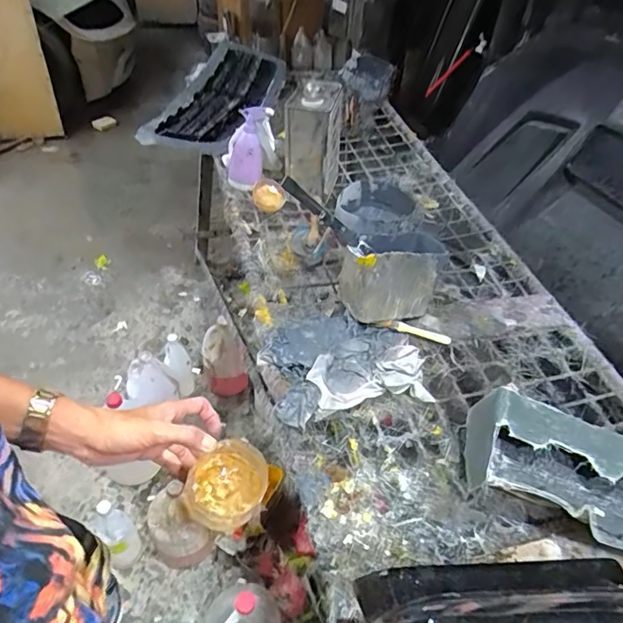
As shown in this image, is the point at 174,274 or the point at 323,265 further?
the point at 174,274

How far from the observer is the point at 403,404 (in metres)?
0.802

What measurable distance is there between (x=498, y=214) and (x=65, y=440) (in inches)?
79.23

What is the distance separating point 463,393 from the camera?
84.5 cm

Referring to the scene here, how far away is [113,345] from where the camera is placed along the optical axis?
1.771 metres

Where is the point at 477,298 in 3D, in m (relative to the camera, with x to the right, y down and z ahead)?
(0.341, -0.026, 1.008)

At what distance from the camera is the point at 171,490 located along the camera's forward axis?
3.674 feet

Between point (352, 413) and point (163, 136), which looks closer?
point (352, 413)

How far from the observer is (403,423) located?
78.0 centimetres

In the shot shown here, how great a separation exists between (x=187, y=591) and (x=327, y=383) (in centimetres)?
80.4

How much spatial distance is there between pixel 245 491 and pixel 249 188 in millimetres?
848

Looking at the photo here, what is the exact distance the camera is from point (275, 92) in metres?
1.530

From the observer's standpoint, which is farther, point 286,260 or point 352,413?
point 286,260

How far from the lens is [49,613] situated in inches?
13.61

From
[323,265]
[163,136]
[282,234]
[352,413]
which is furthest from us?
[163,136]

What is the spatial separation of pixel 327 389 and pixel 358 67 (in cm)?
118.9

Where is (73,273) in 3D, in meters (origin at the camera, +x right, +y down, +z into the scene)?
(-0.987, -0.156, 2.035)

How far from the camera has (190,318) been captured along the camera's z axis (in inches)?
74.14

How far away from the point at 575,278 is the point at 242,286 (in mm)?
1213

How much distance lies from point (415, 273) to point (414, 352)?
14.2 cm

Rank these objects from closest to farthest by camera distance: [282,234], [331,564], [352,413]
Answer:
[331,564], [352,413], [282,234]

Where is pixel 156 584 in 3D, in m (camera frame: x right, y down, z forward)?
(-0.391, 0.688, 1.241)

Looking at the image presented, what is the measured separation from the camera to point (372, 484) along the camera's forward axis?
69.9cm
